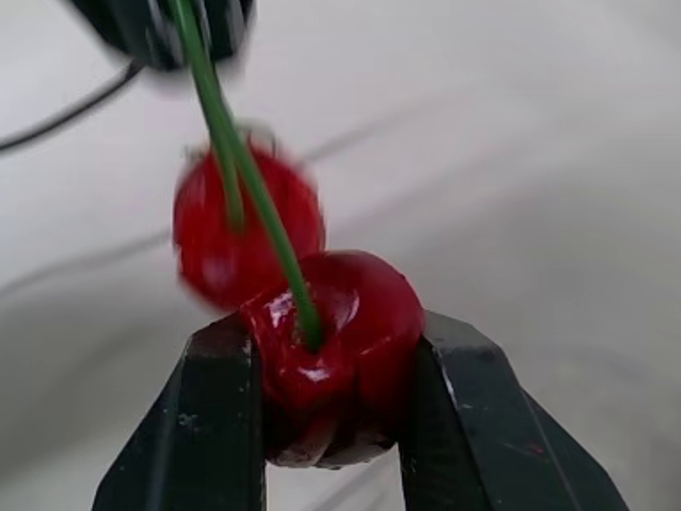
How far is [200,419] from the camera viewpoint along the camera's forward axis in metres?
0.066

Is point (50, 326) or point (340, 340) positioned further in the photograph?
point (50, 326)

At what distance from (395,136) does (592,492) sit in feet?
0.926

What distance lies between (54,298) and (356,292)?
0.269 meters

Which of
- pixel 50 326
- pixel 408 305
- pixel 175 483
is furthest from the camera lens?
pixel 50 326

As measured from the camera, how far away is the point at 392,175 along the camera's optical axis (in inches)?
12.68

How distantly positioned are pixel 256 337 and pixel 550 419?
0.107ft

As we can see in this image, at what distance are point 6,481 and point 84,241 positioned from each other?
12.0 cm

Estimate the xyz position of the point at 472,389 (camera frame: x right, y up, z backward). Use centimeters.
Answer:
(1.3, -1.3, -7.1)

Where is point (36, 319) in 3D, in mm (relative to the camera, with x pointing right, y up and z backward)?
(-141, -30, -309)

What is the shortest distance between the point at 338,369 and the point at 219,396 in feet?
0.049

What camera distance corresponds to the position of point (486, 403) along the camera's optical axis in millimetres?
70

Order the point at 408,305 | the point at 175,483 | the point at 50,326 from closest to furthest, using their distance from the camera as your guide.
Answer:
the point at 175,483 < the point at 408,305 < the point at 50,326

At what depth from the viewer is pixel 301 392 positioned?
3.05 inches

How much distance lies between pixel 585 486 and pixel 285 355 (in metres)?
0.033

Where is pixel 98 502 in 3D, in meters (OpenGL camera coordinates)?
(-0.022, -0.023, -0.062)

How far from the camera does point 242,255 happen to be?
0.088m

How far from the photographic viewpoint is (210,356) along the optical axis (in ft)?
0.246

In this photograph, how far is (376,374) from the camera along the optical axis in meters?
0.079

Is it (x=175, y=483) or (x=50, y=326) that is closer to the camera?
(x=175, y=483)

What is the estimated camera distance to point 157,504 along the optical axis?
0.193 feet

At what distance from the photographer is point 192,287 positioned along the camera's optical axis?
9.5 cm
